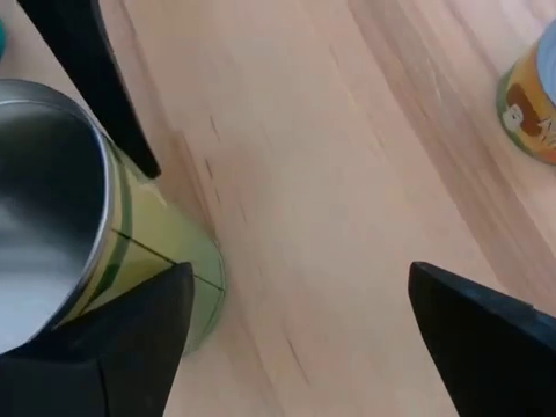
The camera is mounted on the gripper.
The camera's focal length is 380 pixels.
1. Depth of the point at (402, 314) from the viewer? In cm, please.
17.1 cm or so.
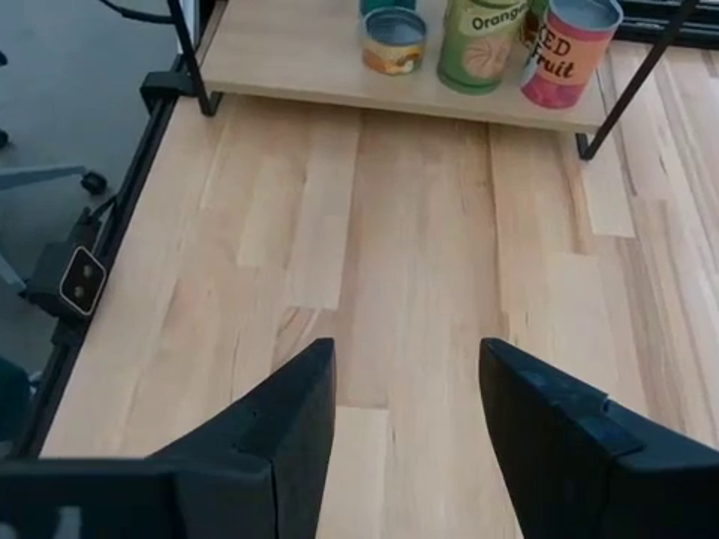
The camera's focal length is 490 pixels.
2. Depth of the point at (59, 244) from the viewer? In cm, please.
36.2 cm or so.
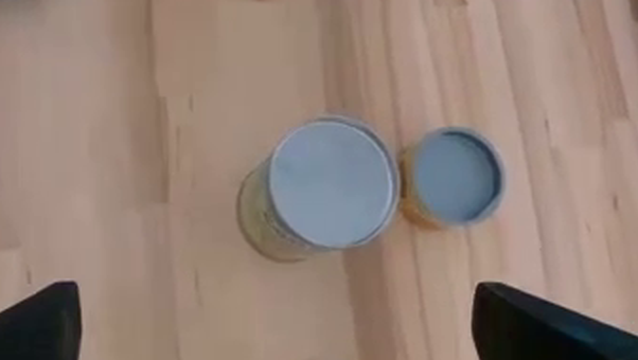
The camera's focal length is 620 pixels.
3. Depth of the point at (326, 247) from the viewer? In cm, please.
31.0 cm or so.
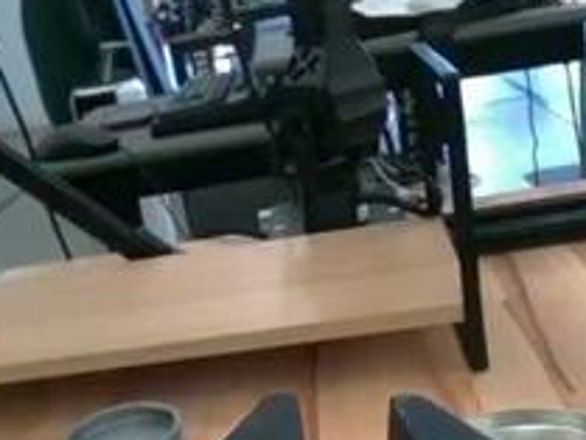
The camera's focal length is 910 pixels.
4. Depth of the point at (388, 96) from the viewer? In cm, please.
73.5 cm or so.
